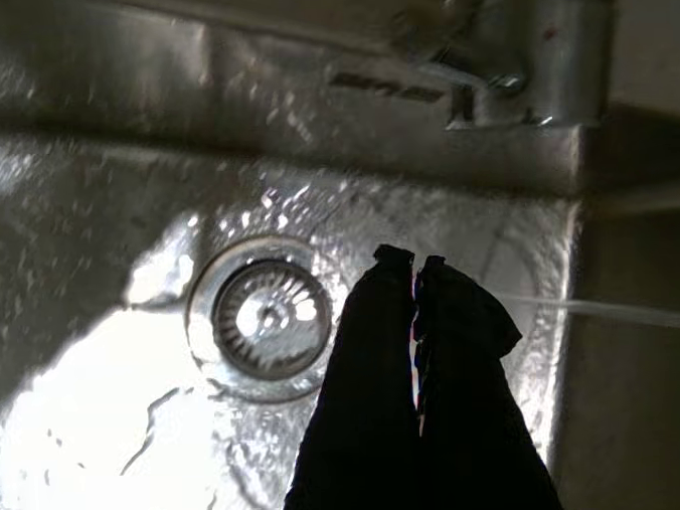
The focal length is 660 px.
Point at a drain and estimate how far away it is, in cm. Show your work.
Location: (269, 294)
Edge pixels: (240, 396), (284, 238)
Size in the image = sqrt((284 - 240)^2 + (396 - 238)^2) = 164 px
Real size ≈ 10.8 cm
Distance = focal length * real size / size in the image = 660 * 10.8 / 164 = 43.5 cm
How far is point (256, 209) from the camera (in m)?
0.413
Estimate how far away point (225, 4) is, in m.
0.205
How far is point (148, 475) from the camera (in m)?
0.424
